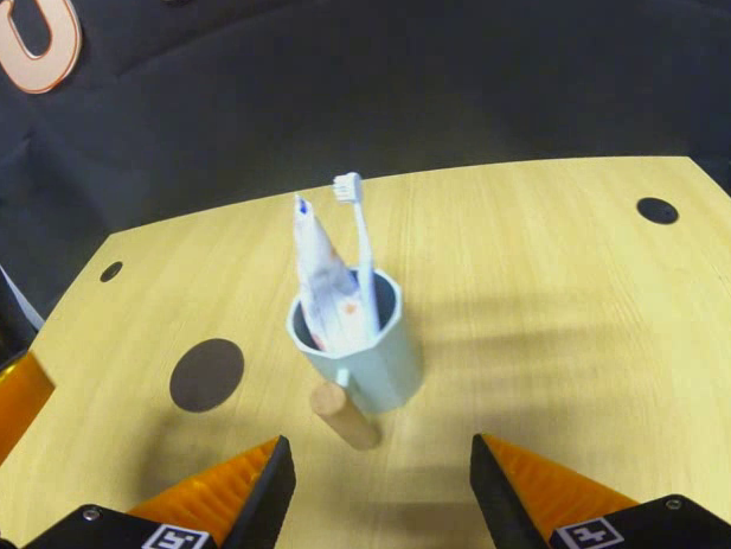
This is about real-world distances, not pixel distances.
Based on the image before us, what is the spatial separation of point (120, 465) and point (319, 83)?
22.37 inches

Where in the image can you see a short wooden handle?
(345, 414)

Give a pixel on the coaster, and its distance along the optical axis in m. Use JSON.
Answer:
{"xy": [205, 375], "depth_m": 0.354}

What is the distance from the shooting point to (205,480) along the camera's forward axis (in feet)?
0.34

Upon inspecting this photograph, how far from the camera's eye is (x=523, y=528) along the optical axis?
0.07 meters

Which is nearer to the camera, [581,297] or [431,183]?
[581,297]

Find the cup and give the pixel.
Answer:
(369, 352)

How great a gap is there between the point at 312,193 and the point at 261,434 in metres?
0.42

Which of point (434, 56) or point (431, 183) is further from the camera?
point (431, 183)

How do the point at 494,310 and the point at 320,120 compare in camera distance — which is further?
the point at 320,120

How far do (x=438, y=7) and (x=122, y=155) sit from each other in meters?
0.57

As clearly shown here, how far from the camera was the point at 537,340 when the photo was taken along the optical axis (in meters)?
0.29

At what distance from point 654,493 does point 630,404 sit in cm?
8.4

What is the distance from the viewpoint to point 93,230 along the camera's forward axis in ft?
2.33

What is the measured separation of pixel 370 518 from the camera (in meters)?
0.21

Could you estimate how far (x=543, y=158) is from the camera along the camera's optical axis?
1.640 ft

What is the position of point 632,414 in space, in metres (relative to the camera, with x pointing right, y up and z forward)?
(0.198, -0.116, 0.212)

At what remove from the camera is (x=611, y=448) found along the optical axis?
7.87 inches

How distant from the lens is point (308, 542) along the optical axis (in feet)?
0.67

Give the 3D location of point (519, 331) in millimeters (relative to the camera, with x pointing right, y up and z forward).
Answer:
(131, -55, 301)
